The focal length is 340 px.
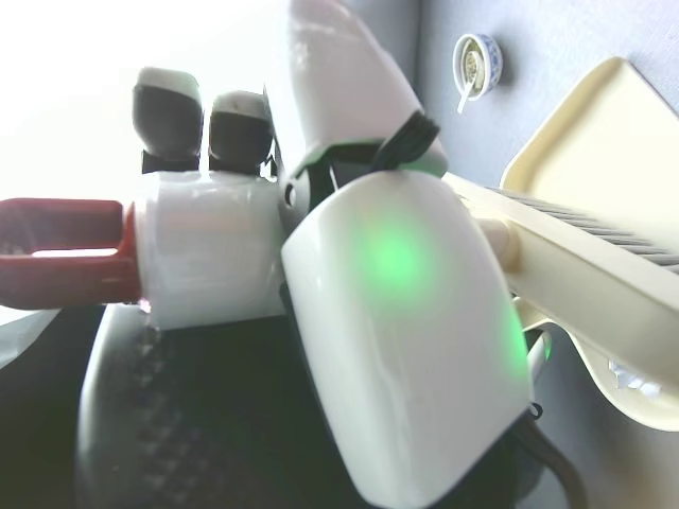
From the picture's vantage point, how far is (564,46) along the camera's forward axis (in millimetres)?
177

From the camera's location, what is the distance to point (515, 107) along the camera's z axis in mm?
231

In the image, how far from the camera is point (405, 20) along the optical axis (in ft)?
0.928

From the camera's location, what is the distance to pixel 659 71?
0.140 m

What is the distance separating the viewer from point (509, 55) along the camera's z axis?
21.5cm

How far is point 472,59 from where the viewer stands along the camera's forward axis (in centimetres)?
23.2
